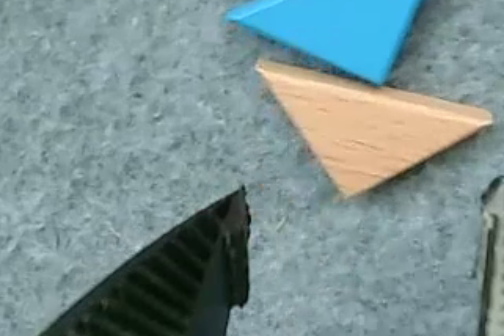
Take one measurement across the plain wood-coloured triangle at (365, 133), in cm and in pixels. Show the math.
True size ≈ 2.3 cm
Edge pixels: (352, 193), (375, 89)
Size in pixels = sqrt((375 - 352)^2 + (193 - 89)^2) = 107 px
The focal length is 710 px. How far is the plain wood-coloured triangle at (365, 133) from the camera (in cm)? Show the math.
Distance = focal length * true size / size in pixels = 710 * 2.3 / 107 = 15.3 cm
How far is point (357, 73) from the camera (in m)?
0.141
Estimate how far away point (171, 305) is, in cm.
10.0
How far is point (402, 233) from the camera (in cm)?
16.0
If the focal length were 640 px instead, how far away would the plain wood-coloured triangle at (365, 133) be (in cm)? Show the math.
Distance = focal length * true size / size in pixels = 640 * 2.3 / 107 = 13.8 cm
